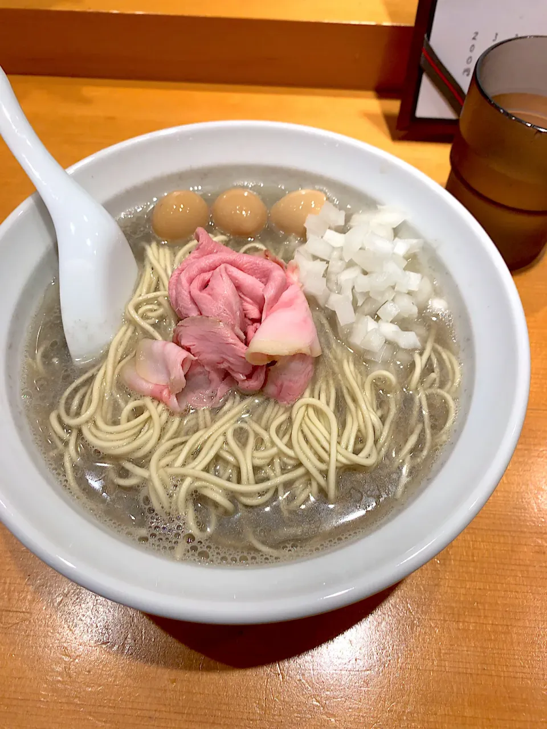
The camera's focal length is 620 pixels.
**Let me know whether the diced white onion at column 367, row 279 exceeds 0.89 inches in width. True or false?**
True

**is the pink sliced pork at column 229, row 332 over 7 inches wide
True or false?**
False

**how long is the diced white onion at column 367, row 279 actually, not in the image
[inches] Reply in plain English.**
around 3.0 inches

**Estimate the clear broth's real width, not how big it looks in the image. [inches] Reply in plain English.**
It measures about 6.2 inches.

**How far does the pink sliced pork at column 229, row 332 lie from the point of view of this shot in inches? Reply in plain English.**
I'd say 9.7 inches.

